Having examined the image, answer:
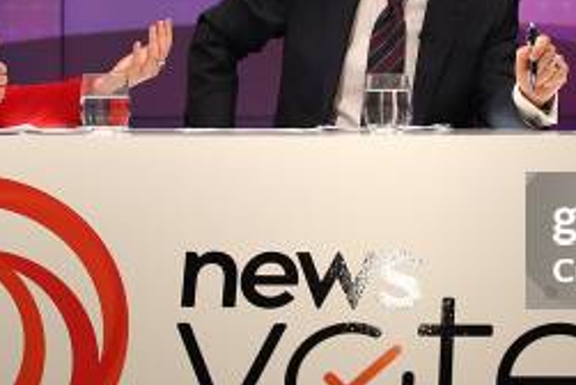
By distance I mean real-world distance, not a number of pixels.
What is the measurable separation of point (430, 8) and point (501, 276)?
2.51m

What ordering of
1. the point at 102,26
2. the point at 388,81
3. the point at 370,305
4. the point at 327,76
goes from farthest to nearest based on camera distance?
the point at 102,26, the point at 327,76, the point at 388,81, the point at 370,305

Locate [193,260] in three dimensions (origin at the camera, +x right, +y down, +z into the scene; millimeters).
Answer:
(-132, 95, 4568)

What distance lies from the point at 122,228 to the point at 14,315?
195 millimetres

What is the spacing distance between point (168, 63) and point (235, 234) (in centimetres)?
623

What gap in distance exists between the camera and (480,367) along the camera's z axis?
177 inches

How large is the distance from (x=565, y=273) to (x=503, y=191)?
15cm

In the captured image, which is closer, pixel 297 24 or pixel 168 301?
pixel 168 301

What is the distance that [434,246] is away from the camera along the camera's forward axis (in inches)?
179

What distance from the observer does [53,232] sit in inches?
181

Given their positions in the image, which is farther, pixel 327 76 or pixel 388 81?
pixel 327 76

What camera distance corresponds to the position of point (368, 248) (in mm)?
4563

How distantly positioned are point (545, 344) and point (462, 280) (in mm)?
147

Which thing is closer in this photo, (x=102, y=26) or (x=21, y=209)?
(x=21, y=209)

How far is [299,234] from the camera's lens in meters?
4.57

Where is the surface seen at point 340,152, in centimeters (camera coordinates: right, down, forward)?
(7, -6, 461)

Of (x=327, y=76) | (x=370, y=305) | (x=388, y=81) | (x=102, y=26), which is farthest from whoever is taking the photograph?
(x=102, y=26)

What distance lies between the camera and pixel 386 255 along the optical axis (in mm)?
4558

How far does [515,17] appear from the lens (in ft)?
23.7

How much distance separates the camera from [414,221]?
456 centimetres

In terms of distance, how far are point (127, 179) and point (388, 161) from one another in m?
0.37

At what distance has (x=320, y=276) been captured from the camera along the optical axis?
15.0ft

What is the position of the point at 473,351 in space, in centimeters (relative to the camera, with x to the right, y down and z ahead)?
(26, 22, 451)
